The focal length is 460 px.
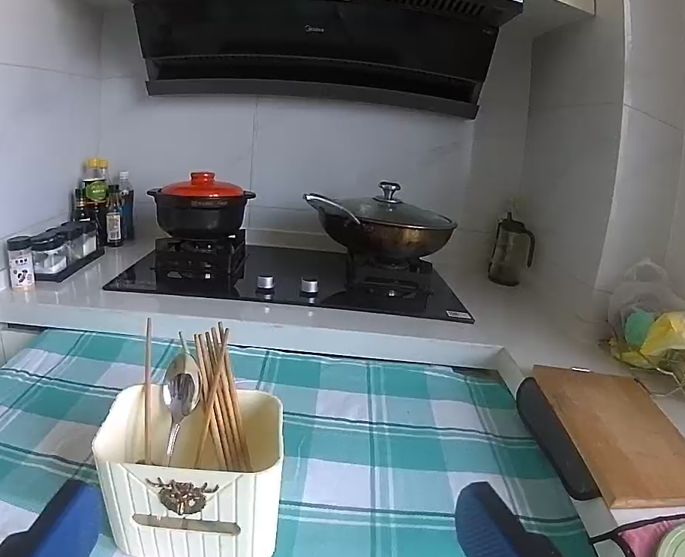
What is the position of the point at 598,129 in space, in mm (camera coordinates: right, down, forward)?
(566, -343, 866)

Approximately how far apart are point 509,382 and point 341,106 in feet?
2.813

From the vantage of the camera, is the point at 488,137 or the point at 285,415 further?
the point at 488,137

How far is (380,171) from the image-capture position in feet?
4.203

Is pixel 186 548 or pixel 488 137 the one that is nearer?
pixel 186 548

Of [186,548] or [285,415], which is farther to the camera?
[285,415]

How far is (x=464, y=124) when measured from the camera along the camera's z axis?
1.248m

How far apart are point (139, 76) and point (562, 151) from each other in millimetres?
1155

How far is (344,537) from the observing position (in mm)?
413

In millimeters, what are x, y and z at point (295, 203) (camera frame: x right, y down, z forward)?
(-130, -213, 1297)

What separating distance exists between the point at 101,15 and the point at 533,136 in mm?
1282

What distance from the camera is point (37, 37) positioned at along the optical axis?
79.5 centimetres

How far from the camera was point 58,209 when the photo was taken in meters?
1.026

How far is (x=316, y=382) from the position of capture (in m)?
0.708

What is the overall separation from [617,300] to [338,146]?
817mm

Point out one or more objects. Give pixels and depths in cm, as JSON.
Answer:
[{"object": "lidded wok", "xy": [383, 226], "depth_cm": 91.1}, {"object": "stove", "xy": [292, 282], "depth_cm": 97.7}, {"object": "wooden cutting board", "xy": [623, 440], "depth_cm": 49.7}, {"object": "red-lidded pot", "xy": [202, 203], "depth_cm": 94.5}]

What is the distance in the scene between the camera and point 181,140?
4.031 ft

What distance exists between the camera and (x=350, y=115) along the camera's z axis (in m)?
1.235
